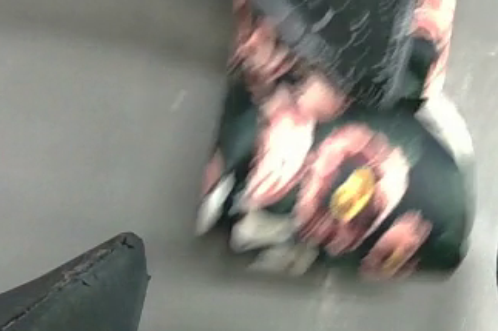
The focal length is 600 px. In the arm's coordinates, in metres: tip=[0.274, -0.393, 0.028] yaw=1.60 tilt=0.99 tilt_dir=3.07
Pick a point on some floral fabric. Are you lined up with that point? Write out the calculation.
Floral fabric: pixel (318, 177)
Going straight down, the gripper lands at: (318, 247)
Offset right in the image ≈ -0.003 m
Offset up in the image ≈ 0.015 m
Image right, in the arm's axes = (cos(yaw), sin(yaw)) = (cos(1.60), sin(1.60)) = (-0.029, 1.000)
Image up, in the arm's axes = (-sin(yaw), cos(yaw)) = (-1.000, -0.029)
Move = offset right * image right + offset up * image up = -0.003 * (-0.029, 1.000) + 0.015 * (-1.000, -0.029) = (-0.015, -0.003) m
Target = tip + move = (0.274, -0.393) + (-0.015, -0.003) = (0.259, -0.396) m
Distance to move = sqrt((-0.015)^2 + (-0.003)^2) = 0.015 m
Lined up (within 0.02 m)? 0.015 < 0.02, so yes
